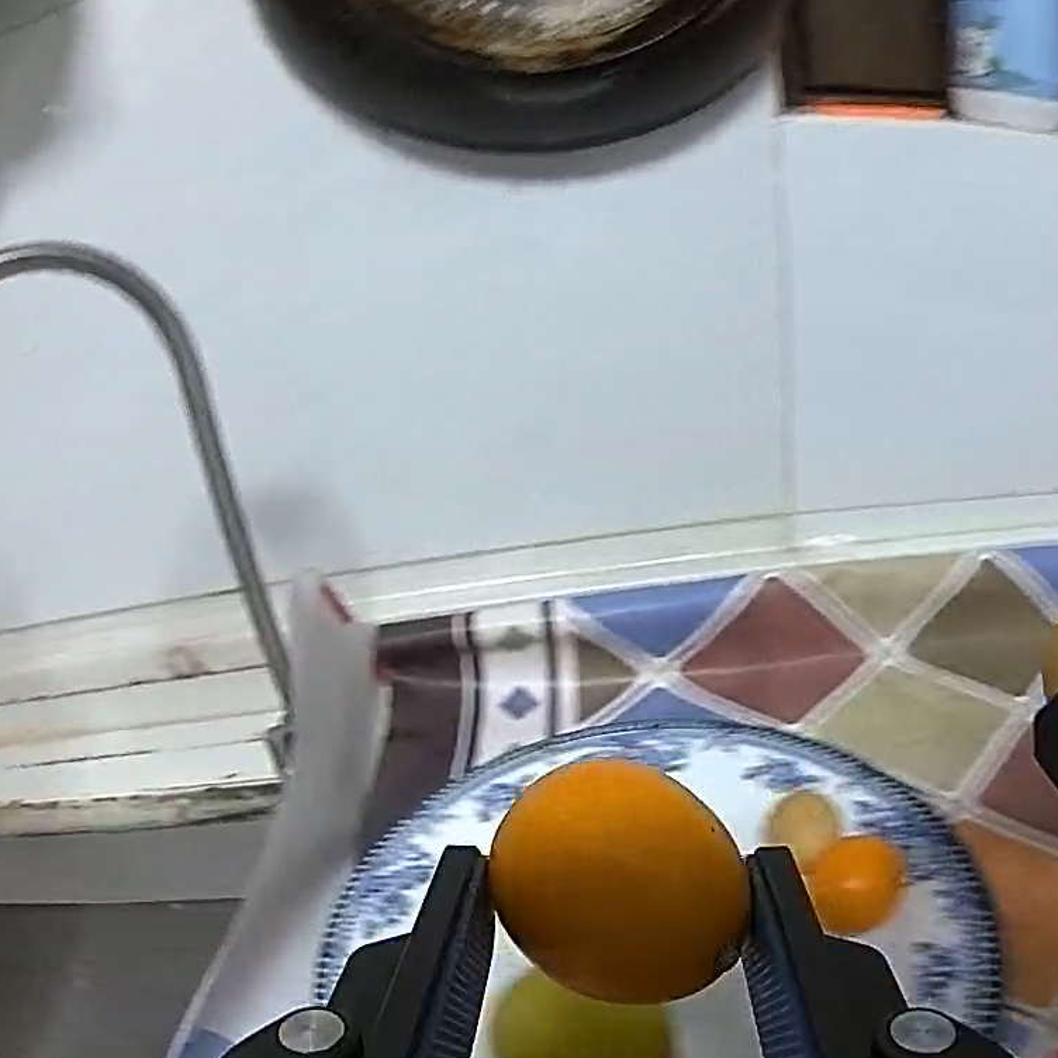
A rangefinder aimed at the round orange fruit at pixel (621, 885) accidentally measured the small smooth orange citrus fruit at pixel (854, 885) instead. Is the resulting reading for the round orange fruit at pixel (621, 885) too low or too high?
too high
With pixel x growing to the right, is the x of the round orange fruit at pixel (621, 885) minus the x of the small smooth orange citrus fruit at pixel (854, 885) negative or positive?
negative
Would a rightward swipe starting at the small smooth orange citrus fruit at pixel (854, 885), as seen by the camera, head toward the round orange fruit at pixel (621, 885)?
no
